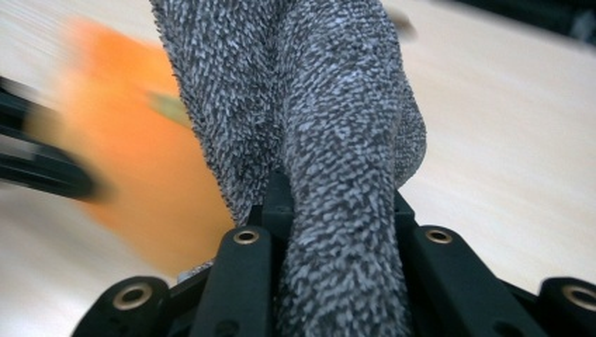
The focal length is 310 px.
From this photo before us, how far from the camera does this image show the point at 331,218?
6.8cm

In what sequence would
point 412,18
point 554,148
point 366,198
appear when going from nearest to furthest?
point 366,198 → point 554,148 → point 412,18

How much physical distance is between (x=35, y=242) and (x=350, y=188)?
0.803 feet

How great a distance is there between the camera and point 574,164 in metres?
0.277

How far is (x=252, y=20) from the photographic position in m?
0.097

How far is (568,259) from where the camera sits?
229mm

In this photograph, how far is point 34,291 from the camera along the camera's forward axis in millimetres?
195

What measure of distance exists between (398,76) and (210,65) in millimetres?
58

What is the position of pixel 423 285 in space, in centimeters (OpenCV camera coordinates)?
(2.7, 2.5, 6.4)

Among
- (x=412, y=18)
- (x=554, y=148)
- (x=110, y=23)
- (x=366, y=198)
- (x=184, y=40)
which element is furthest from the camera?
(x=412, y=18)

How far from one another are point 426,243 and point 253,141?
0.195 feet

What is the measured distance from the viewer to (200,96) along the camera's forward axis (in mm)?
98

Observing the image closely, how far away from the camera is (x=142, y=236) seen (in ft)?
0.716

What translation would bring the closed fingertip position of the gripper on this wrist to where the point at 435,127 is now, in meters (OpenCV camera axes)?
(0.122, -0.046, 0.178)

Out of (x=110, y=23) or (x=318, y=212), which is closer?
(x=318, y=212)

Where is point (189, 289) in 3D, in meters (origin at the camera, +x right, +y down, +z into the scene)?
(-0.025, 0.028, 0.069)

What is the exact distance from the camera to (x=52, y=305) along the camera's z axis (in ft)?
0.628

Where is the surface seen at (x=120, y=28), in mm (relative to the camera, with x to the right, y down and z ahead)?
(-198, -156, 339)

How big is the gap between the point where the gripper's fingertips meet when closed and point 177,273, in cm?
14.5

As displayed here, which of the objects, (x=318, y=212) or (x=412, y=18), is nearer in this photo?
(x=318, y=212)

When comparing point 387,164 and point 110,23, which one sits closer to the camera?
point 387,164

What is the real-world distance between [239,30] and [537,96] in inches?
14.04

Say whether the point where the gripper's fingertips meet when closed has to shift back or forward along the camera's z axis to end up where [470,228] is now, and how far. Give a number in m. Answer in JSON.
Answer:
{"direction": "forward", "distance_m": 0.125}

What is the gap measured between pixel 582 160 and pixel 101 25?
51.0 centimetres

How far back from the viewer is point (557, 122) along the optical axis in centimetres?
30.4

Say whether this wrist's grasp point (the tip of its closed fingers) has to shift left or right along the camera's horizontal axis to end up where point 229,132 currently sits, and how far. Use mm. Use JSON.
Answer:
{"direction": "left", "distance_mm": 31}
